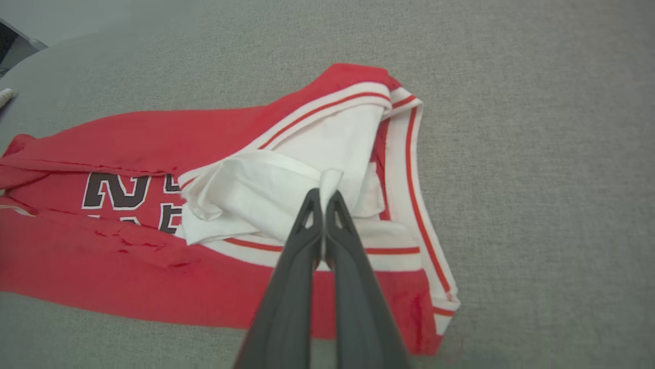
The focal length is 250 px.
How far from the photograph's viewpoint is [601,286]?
0.125 m

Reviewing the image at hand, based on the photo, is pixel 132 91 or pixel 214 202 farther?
pixel 132 91

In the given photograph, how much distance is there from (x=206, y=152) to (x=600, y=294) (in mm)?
259

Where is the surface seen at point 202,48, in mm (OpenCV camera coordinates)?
(-130, -140, 262)

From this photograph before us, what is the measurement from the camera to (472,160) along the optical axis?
0.159 meters

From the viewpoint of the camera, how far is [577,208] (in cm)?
13.8

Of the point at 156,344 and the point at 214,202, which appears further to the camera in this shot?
the point at 156,344

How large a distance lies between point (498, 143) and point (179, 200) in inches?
9.08

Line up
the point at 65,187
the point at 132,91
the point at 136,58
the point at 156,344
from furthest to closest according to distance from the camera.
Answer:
the point at 136,58, the point at 132,91, the point at 65,187, the point at 156,344

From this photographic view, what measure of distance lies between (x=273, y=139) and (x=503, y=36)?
0.633 ft

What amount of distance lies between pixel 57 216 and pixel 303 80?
0.837 ft

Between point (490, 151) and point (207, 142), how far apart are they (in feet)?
0.661

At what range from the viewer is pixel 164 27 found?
1.012 feet

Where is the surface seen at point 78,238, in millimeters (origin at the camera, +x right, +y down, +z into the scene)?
(-206, 48, 199)

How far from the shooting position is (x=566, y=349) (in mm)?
121

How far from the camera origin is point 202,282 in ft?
0.557

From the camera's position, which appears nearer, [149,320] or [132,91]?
[149,320]

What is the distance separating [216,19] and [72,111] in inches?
7.94

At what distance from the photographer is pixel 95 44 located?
1.138 feet

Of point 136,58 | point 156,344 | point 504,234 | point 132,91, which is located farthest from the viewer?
point 136,58

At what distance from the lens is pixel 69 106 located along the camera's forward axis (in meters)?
0.289

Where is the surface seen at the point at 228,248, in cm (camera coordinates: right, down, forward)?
(-6.2, 4.3, 16.0)

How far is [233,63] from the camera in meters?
0.239
